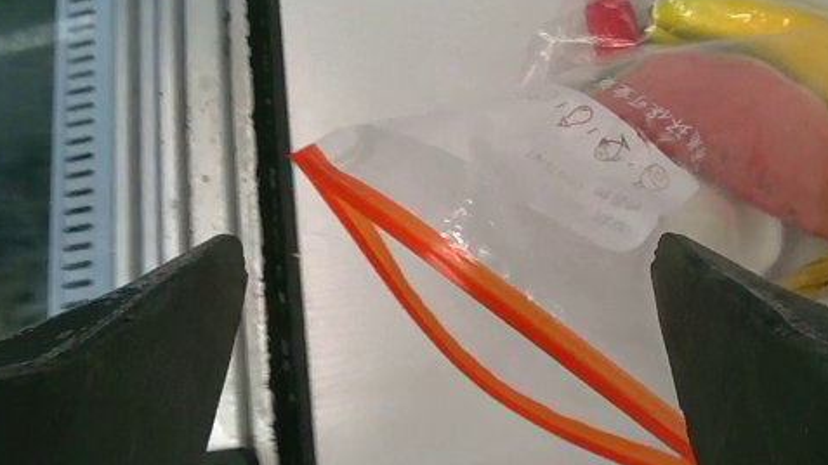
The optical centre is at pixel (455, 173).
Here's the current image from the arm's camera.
### If the gripper had to move its fingertip point to the red chili, what x, y, z displacement in centimetres along the camera axes (x forward, y right, z up) would that be?
[21.7, 8.6, 10.4]

### camera frame (x forward, y right, z up): where is the red slice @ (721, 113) relative to the fingertip point, in centimetres?
[16.5, 12.6, 4.5]

### Where does the orange zip strip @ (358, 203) lie, in centimetres, relative to the point between the gripper's closed fingertips? Use camera axes x forward, y right, z up.
[11.5, -3.6, 0.5]

### What translation, in centimetres, carries the fingertip point onto the white label? Express it along the camera axes: x forward, y right, z up.
[10.3, 4.5, 2.3]

